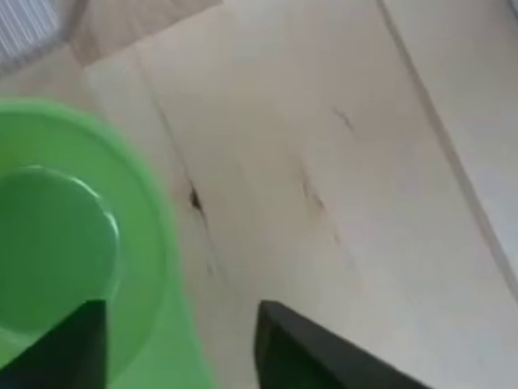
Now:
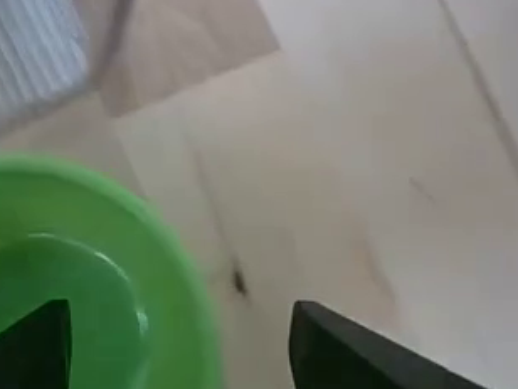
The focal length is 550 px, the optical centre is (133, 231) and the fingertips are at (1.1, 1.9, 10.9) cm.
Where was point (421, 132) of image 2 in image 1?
[341, 69]
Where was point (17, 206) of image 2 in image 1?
[12, 143]
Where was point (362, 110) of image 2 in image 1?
[292, 52]
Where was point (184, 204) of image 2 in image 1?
[146, 135]
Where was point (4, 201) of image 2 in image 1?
[1, 139]
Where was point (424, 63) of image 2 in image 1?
[344, 10]
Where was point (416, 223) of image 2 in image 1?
[339, 144]
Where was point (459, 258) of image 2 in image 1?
[375, 172]
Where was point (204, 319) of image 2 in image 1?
[168, 234]
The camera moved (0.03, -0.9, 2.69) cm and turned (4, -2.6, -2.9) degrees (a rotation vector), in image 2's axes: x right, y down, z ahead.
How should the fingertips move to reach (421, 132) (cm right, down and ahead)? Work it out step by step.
In image 1: (341, 69)
Lens distortion: small
Without the rotation = (341, 69) rotated by (-4, 2.6, 2.9) degrees = (373, 119)
Disparity in x = 373 - 421 = -48 px
Pixels from centre = 373 - 133 = 240 px
Depth = (focal length × move right - pixels from centre × move ahead) / disparity = (550 × 0.03 - 240 × 2.69) / (-48) = (16.5 - 645.6) / (-48) = -629.1 / (-48) = 13.1 cm
Right of the camera = (x - centre x) × depth / focal length = (421 - 133) × 13.1 / 550 = 6.9 cm
Down from the camera = (y - centre y) × depth / focal length = (132 - 231) × 13.1 / 550 = -2.4 cm
Offset = (right, down, depth) - fingertips = (6.9, -2.4, 13.1) - (1.1, 1.9, 10.9) = (5.8, -4.3, 2.2) cm
Between the fingers? no
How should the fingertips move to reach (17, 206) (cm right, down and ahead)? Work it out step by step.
In image 1: (12, 143)
Lens distortion: small
Without the rotation = (12, 143) rotated by (-4, 2.6, 2.9) degrees = (42, 177)
Disparity in y = 177 - 206 = -29 px
Pixels from centre = 177 - 231 = -54 px
Depth = (focal length × move down - pixels from centre × move ahead) / disparity = (550 × (-0.9) - (-54) × 2.69) / (-29) = (-495 - (-145.26)) / (-29) = -349.74 / (-29) = 12.1 cm
Right of the camera = (x - centre x) × depth / focal length = (17 - 133) × 12.1 / 550 = -2.6 cm
Down from the camera = (y - centre y) × depth / focal length = (206 - 231) × 12.1 / 550 = -0.6 cm
Offset = (right, down, depth) - fingertips = (-2.6, -0.6, 12.1) - (1.1, 1.9, 10.9) = (-3.7, -2.5, 1.2) cm
Between the fingers? no
